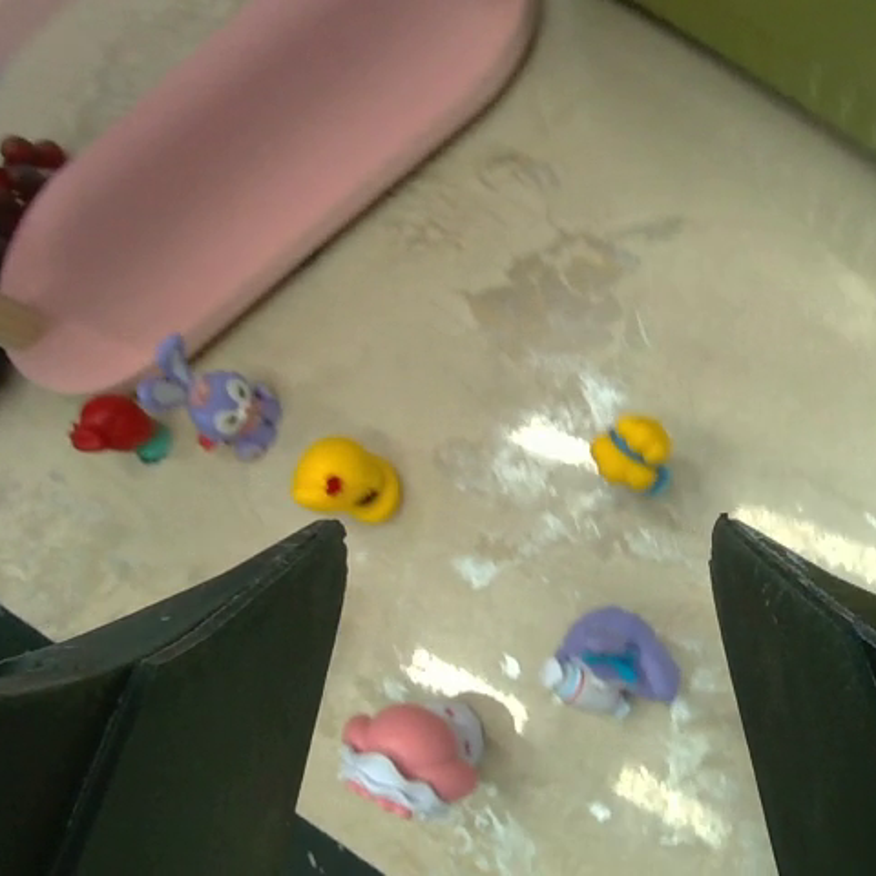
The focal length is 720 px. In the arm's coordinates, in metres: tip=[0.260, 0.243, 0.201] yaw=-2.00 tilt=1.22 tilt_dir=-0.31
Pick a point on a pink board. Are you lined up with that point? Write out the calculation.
Pink board: at (307, 108)
Spot straight below the gripper: (662, 617)
Gap right in the image ≈ -0.179 m
Gap up in the image ≈ 0.289 m
Image right, in the arm's axes = (cos(yaw), sin(yaw)) = (cos(-2.00), sin(-2.00)) = (-0.416, -0.909)
Image up, in the arm's axes = (-sin(yaw), cos(yaw)) = (0.909, -0.416)
Move = gap right * image right + gap up * image up = -0.179 * (-0.416, -0.909) + 0.289 * (0.909, -0.416) = (0.337, 0.042) m
Goal = tip + move = (0.260, 0.243) + (0.337, 0.042) = (0.597, 0.285) m
Distance to move = sqrt(0.337^2 + 0.042^2) = 0.340 m
Lined up (within 0.02 m)? 0.340 >= 0.02, so no
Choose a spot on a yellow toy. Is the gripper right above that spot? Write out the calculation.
Yellow toy: at (340, 479)
Spot straight below the gripper: (662, 617)
Gap right in the image ≈ -0.129 m
Gap up in the image ≈ 0.059 m
Image right, in the arm's axes = (cos(yaw), sin(yaw)) = (cos(-2.00), sin(-2.00)) = (-0.416, -0.909)
Image up, in the arm's axes = (-sin(yaw), cos(yaw)) = (0.909, -0.416)
Move = gap right * image right + gap up * image up = -0.129 * (-0.416, -0.909) + 0.059 * (0.909, -0.416) = (0.107, 0.093) m
Goal = tip + move = (0.260, 0.243) + (0.107, 0.093) = (0.367, 0.336) m
Distance to move = sqrt(0.107^2 + 0.093^2) = 0.142 m
Lined up (within 0.02 m)? 0.142 >= 0.02, so no
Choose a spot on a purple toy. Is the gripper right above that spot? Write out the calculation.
Purple toy: at (234, 411)
Spot straight below the gripper: (662, 617)
Gap right in the image ≈ -0.201 m
Gap up in the image ≈ 0.103 m
Image right, in the arm's axes = (cos(yaw), sin(yaw)) = (cos(-2.00), sin(-2.00)) = (-0.416, -0.909)
Image up, in the arm's axes = (-sin(yaw), cos(yaw)) = (0.909, -0.416)
Move = gap right * image right + gap up * image up = -0.201 * (-0.416, -0.909) + 0.103 * (0.909, -0.416) = (0.177, 0.140) m
Goal = tip + move = (0.260, 0.243) + (0.177, 0.140) = (0.437, 0.383) m
Distance to move = sqrt(0.177^2 + 0.140^2) = 0.226 m
Lined up (within 0.02 m)? 0.226 >= 0.02, so no
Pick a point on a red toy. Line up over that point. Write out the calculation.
Red toy: at (112, 424)
Spot straight below the gripper: (662, 617)
Gap right in the image ≈ -0.276 m
Gap up in the image ≈ 0.103 m
Image right, in the arm's axes = (cos(yaw), sin(yaw)) = (cos(-2.00), sin(-2.00)) = (-0.416, -0.909)
Image up, in the arm's axes = (-sin(yaw), cos(yaw)) = (0.909, -0.416)
Move = gap right * image right + gap up * image up = -0.276 * (-0.416, -0.909) + 0.103 * (0.909, -0.416) = (0.208, 0.208) m
Goal = tip + move = (0.260, 0.243) + (0.208, 0.208) = (0.468, 0.451) m
Distance to move = sqrt(0.208^2 + 0.208^2) = 0.294 m
Lined up before the move (within 0.02 m)? 0.294 >= 0.02, so no
